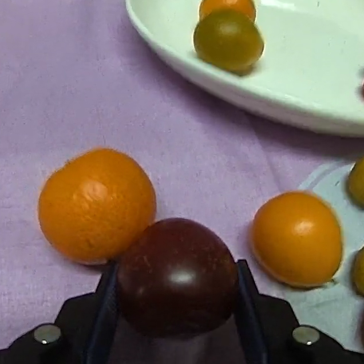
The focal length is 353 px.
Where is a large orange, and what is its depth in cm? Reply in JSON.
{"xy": [95, 205], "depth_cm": 11.2}
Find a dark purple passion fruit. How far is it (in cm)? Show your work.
Location: (175, 276)
Edges: (117, 277), (237, 277)
Size in pixels = 237 - 117 = 120 px
Physical size ≈ 3.6 cm
Depth = focal length * physical size / size in pixels = 353 * 3.6 / 120 = 10.6 cm
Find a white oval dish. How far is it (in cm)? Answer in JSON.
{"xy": [325, 107], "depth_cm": 14.6}
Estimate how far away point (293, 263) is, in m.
0.12
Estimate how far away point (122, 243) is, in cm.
11.6
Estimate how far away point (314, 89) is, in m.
0.21
